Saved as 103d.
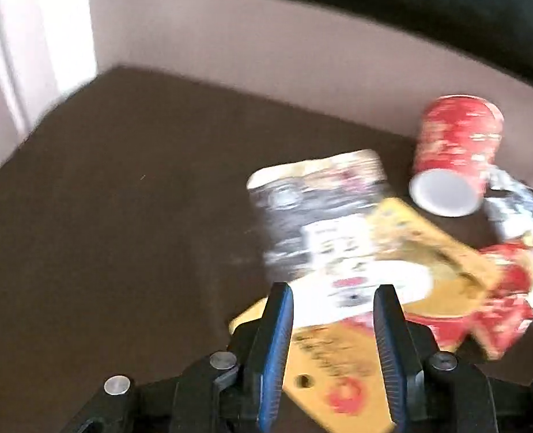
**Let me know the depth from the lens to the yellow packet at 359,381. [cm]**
14.9

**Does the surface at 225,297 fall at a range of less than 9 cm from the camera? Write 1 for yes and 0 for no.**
0

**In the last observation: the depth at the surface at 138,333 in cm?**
15.7

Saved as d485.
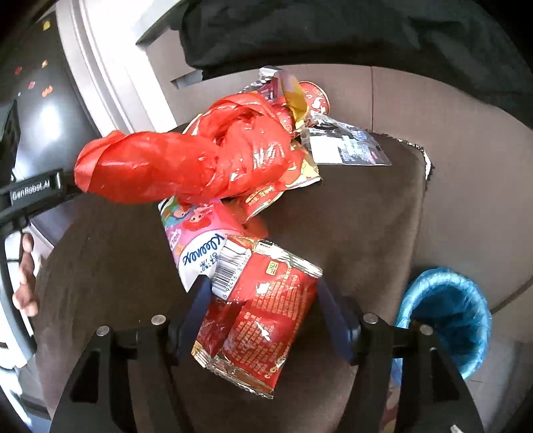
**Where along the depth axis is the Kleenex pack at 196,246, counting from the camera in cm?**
13.0

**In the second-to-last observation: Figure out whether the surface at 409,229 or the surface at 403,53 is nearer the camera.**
surface at 409,229

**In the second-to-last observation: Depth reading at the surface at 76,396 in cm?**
13.3

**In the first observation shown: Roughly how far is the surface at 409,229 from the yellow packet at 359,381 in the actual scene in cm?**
10.2

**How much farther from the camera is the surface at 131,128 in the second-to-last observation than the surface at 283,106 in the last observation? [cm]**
4.5

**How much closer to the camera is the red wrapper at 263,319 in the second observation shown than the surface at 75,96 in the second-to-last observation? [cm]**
18.2

